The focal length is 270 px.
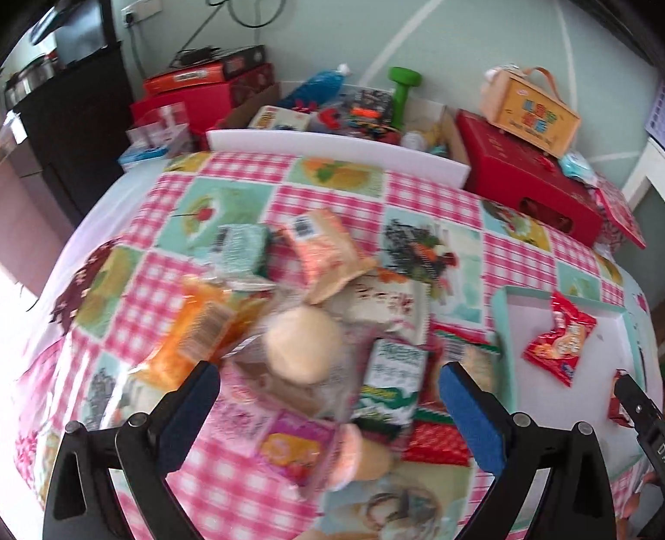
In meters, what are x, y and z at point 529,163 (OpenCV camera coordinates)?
(0.361, -0.203, 0.363)

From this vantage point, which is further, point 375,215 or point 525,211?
point 525,211

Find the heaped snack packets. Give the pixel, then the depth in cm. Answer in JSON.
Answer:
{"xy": [302, 350], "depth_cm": 16.5}

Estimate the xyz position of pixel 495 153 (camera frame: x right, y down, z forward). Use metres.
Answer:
(0.274, -0.202, 0.357)

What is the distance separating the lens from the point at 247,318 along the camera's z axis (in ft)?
0.634

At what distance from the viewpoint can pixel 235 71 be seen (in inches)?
15.95

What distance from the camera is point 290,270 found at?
0.250m

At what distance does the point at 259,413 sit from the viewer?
0.146 metres

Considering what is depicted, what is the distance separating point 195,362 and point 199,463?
86 millimetres

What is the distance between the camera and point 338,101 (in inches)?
19.51

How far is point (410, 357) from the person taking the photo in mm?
184

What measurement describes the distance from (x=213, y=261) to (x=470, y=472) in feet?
0.943

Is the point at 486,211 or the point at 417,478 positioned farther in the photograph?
the point at 486,211

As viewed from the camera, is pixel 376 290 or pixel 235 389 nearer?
pixel 235 389

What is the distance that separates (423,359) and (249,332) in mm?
132

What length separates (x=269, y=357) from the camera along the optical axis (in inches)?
6.95

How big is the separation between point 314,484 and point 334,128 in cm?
51.8

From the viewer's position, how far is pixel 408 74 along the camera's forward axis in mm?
423
